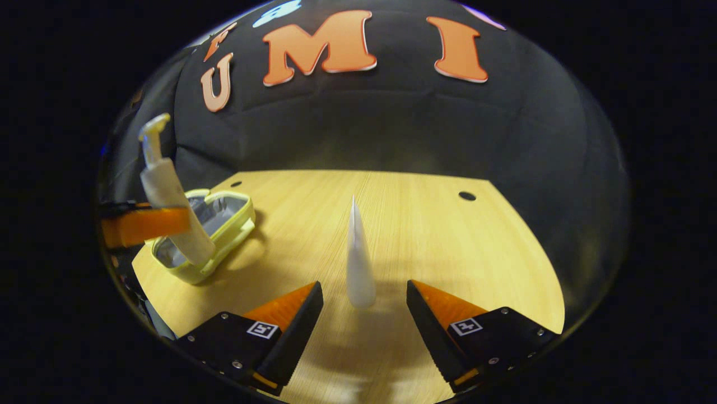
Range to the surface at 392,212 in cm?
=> 41.5 cm
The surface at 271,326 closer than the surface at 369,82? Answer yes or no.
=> Yes
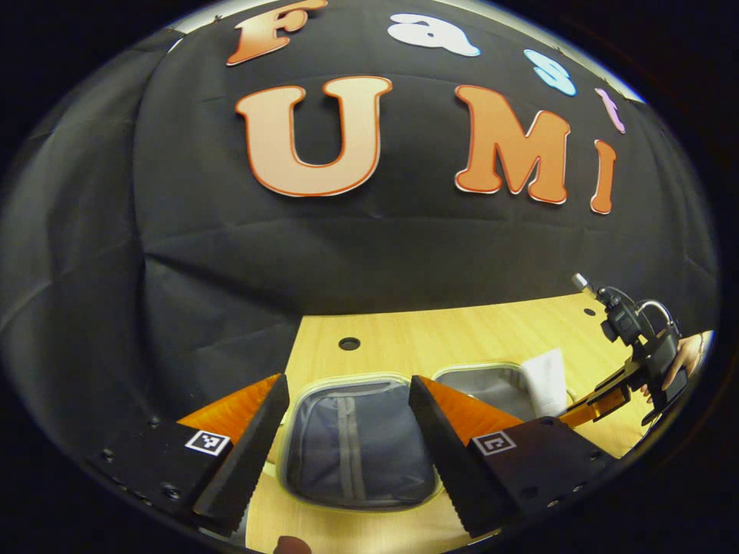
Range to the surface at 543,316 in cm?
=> 69.0 cm
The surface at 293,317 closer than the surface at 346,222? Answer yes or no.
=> No
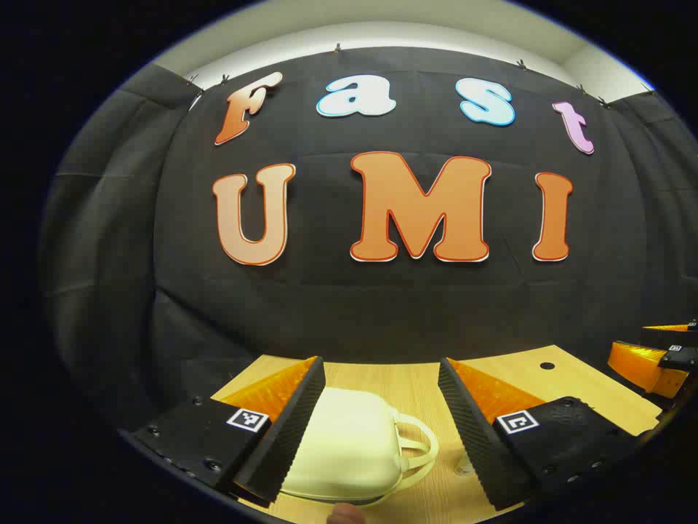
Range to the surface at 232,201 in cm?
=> 66.7 cm
